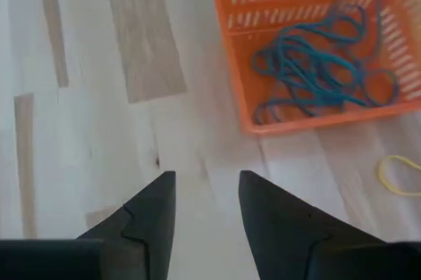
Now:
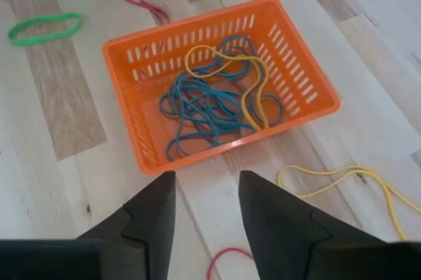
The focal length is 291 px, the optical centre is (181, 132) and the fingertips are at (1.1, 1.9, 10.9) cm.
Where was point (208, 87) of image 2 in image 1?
[312, 50]
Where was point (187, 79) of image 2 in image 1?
[288, 37]
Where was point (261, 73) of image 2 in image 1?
[377, 43]
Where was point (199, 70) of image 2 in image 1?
[304, 27]
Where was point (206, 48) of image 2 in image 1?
[316, 2]
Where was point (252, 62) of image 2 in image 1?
[369, 28]
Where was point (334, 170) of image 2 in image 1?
out of view
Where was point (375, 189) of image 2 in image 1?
out of view
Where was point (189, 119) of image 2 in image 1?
[285, 83]
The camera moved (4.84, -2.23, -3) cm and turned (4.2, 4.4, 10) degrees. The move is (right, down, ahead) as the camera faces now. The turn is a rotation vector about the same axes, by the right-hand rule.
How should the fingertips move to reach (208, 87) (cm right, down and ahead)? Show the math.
In image 1: (312, 50)
Lens distortion: small
Without the rotation = (312, 50) rotated by (-4.2, -4.4, -10) degrees = (270, 56)
Disparity in x = 270 − 208 = 62 px
Pixels from centre = 270 − 181 = 89 px
Depth = (focal length × move right − pixels from centre × move ahead) ÷ disparity = (291 × 4.84 − 89 × (-3)) ÷ 62 = (1408.44 − (-267)) ÷ 62 = 1675.44 ÷ 62 = 27.0 cm
Right of the camera = (x − centre x) × depth ÷ focal length = (208 − 181) × 27.0 ÷ 291 = 2.5 cm
Down from the camera = (y − centre y) × depth ÷ focal length = (87 − 132) × 27.0 ÷ 291 = -4.2 cm
From the fingertips = (right, down, depth) − fingertips = (2.5, -4.2, 27.0) − (1.1, 1.9, 10.9) = (1.4, -6.1, 16.1) cm
Would closing now pinch that exact spot? no
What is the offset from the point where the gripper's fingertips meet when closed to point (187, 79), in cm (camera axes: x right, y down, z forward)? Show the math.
In image 1: (288, 37)
Lens distortion: small
Without the rotation = (288, 37) rotated by (-4.2, -4.4, -10) degrees = (246, 47)
Disparity in x = 246 − 187 = 59 px
Pixels from centre = 246 − 181 = 65 px
Depth = (focal length × move right − pixels from centre × move ahead) ÷ disparity = (291 × 4.84 − 65 × (-3)) ÷ 59 = (1408.44 − (-195)) ÷ 59 = 1603.44 ÷ 59 = 27.2 cm
Right of the camera = (x − centre x) × depth ÷ focal length = (187 − 181) × 27.2 ÷ 291 = 0.6 cm
Down from the camera = (y − centre y) × depth ÷ focal length = (79 − 132) × 27.2 ÷ 291 = -5.0 cm
From the fingertips = (right, down, depth) − fingertips = (0.6, -5.0, 27.2) − (1.1, 1.9, 10.9) = (-0.5, -6.9, 16.3) cm
Would closing now pinch that exact spot? no
